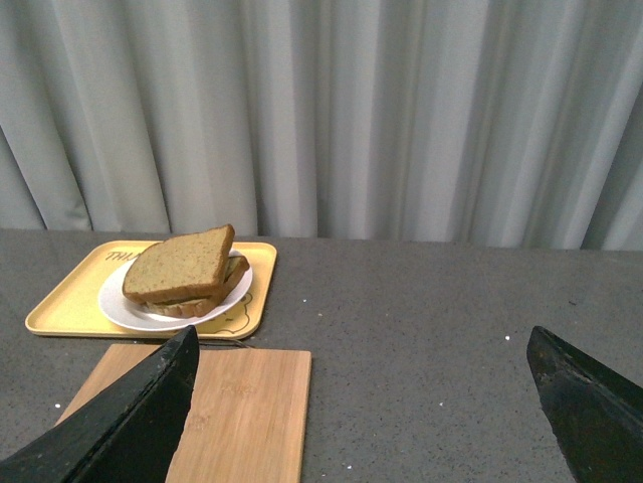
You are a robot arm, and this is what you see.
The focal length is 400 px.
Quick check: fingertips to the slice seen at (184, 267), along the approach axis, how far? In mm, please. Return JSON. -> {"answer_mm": 351}
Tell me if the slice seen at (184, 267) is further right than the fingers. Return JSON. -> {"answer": false}
